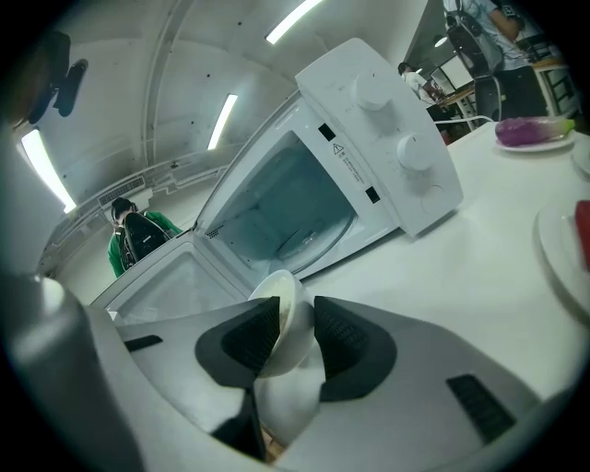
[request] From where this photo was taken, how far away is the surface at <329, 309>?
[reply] about 87 mm
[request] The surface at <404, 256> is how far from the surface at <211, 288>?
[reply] about 345 mm
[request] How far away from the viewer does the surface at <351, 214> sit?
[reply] about 245 mm
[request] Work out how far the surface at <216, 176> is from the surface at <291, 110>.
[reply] about 4031 mm
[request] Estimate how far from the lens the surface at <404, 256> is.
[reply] about 158 mm
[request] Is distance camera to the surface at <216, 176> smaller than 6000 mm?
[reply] yes
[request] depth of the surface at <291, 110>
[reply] about 145 mm
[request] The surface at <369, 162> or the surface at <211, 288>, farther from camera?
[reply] the surface at <211, 288>
